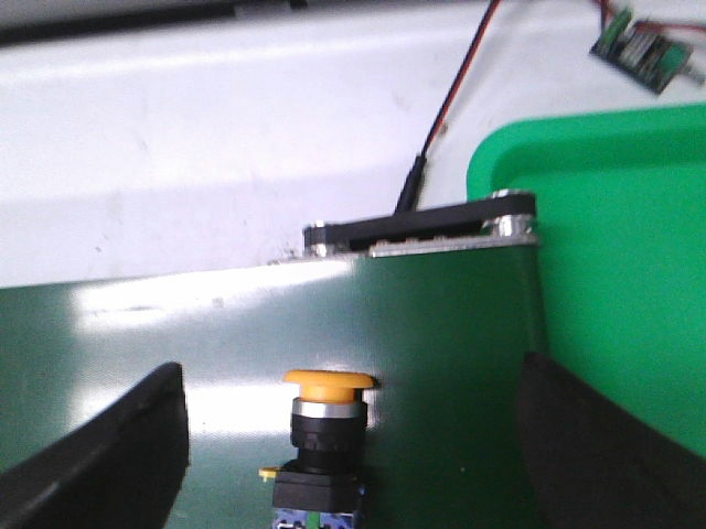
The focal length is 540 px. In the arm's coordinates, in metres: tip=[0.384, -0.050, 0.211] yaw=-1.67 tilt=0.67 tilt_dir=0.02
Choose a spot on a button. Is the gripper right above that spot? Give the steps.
Button: at (328, 435)
Where the gripper would land: (390, 413)
Error right in the image ≈ -0.024 m
Error up in the image ≈ -0.008 m
Image right, in the arm's axes = (cos(yaw), sin(yaw)) = (cos(-1.67), sin(-1.67)) = (-0.099, -0.995)
Image up, in the arm's axes = (-sin(yaw), cos(yaw)) = (0.995, -0.099)
Move = error right * image right + error up * image up = -0.024 * (-0.099, -0.995) + (-0.008) * (0.995, -0.099) = (-0.006, 0.025) m
Goal = tip + move = (0.384, -0.050) + (-0.006, 0.025) = (0.378, -0.025) m
Length of the move = sqrt((-0.006)^2 + 0.025^2) = 0.026 m
Lined up (within 0.02 m)? 0.026 >= 0.02, so no
